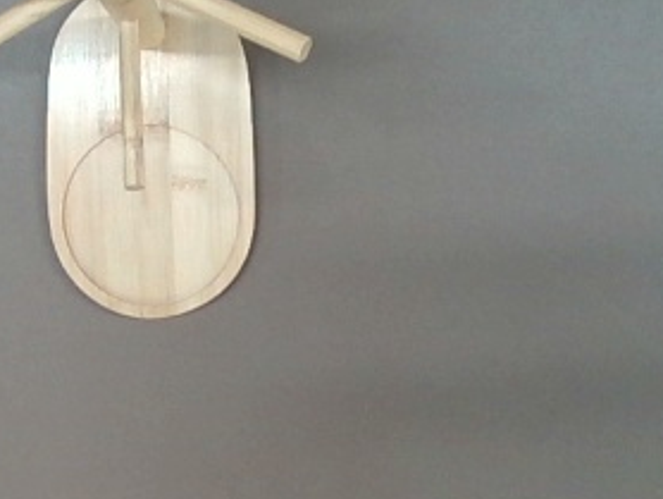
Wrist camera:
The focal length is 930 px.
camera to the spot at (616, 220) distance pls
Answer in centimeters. 66.1 cm.
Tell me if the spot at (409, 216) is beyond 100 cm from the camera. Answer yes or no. No.
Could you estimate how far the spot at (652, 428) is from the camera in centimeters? 68.1 cm.
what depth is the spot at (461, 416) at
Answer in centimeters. 66.3 cm.
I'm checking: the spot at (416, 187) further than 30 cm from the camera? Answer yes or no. Yes.
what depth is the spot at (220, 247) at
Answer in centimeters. 61.7 cm.
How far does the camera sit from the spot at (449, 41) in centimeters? 63.3 cm.
